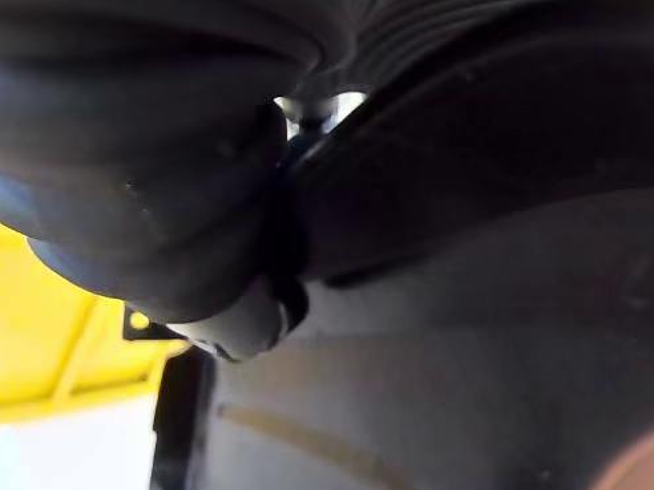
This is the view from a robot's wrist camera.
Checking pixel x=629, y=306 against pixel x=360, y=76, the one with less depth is pixel x=360, y=76.
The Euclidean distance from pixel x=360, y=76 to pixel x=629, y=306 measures 10.4 centimetres.
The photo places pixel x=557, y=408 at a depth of 12.5 centimetres.
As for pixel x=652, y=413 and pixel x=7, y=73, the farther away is pixel x=652, y=413.
